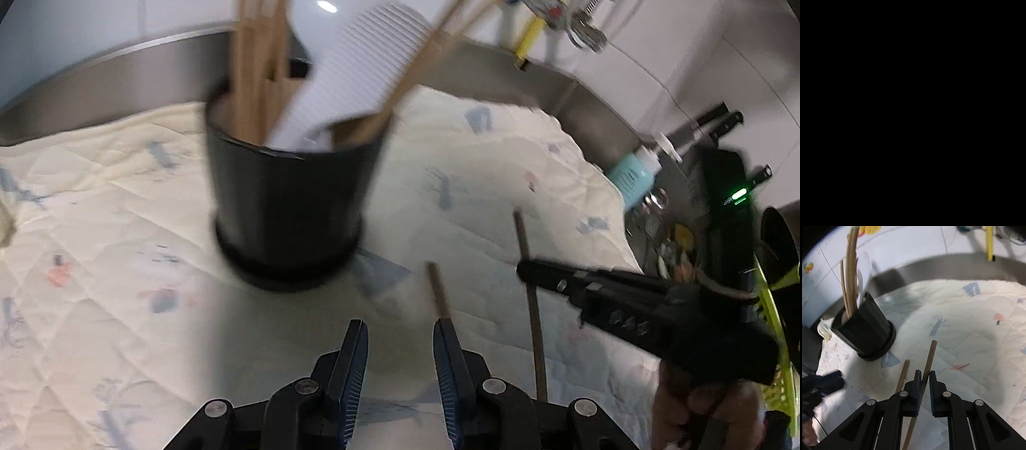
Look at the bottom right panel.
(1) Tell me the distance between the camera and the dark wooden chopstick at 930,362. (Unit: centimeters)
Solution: 13.1
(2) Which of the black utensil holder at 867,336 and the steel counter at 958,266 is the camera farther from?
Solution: steel counter
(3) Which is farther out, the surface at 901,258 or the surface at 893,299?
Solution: surface at 893,299
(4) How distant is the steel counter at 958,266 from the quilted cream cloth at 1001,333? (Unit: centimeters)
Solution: 19.2
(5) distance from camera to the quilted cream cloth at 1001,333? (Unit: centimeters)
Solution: 15.1
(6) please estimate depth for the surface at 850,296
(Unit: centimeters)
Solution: 12.5
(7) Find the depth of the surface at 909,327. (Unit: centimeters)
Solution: 23.6
